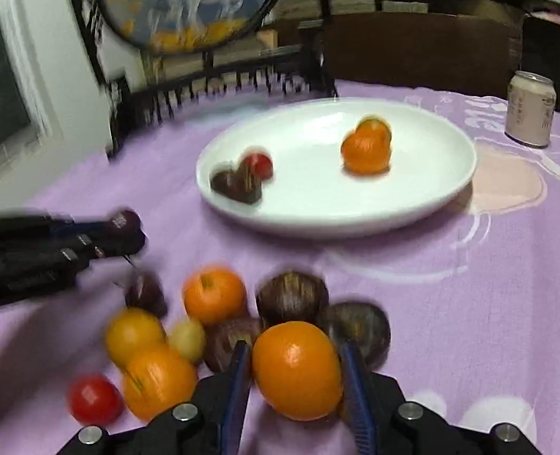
Seen from the camera, pixel x=475, y=13 lies at a depth of 783 mm.
From the lens, pixel x=446, y=152 is about 281 mm away.
Of pixel x=471, y=217 and the orange at x=297, y=371, the more distant from the viewpoint is pixel x=471, y=217.
Pixel x=57, y=242 appears at a camera distance of 145 mm.
Along the camera's viewing axis, pixel x=299, y=81 is 509 mm out.
In this image, the depth of pixel x=537, y=237 is roughly 192 mm.
The estimated depth of pixel x=416, y=238 from the camera is 219 mm.
